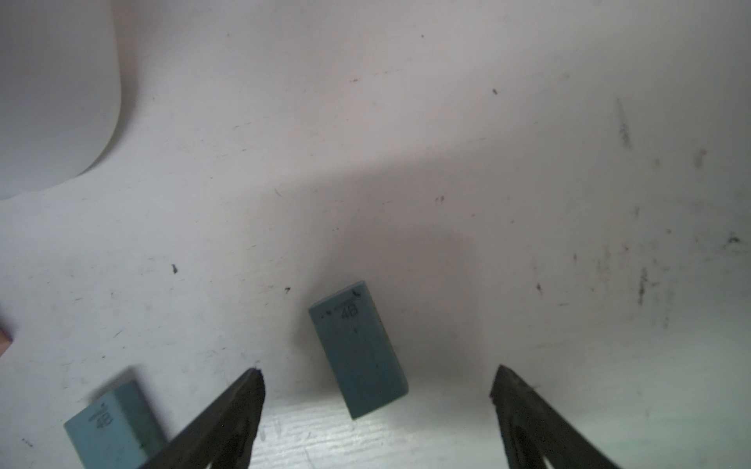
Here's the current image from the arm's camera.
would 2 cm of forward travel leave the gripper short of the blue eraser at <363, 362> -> no
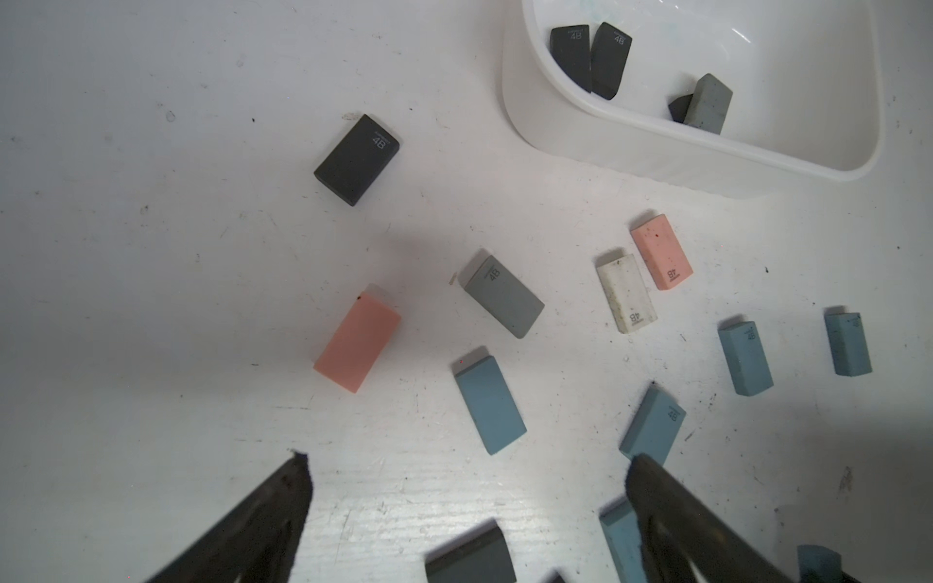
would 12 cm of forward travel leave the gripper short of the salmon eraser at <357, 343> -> no
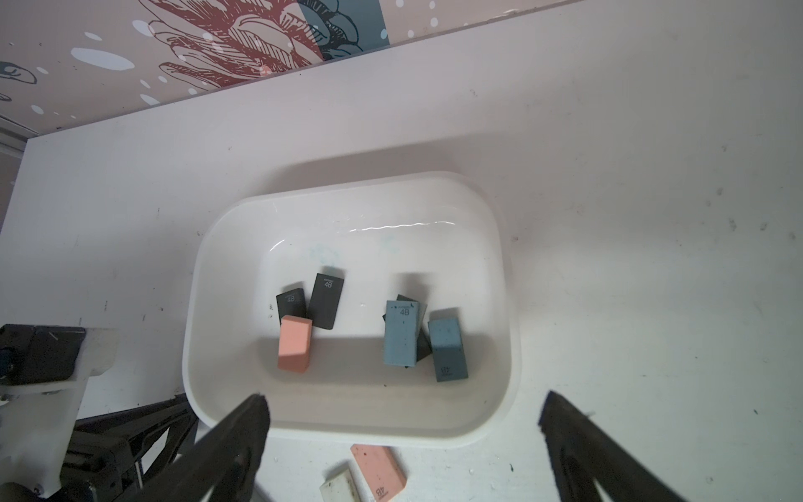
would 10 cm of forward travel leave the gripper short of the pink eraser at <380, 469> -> no
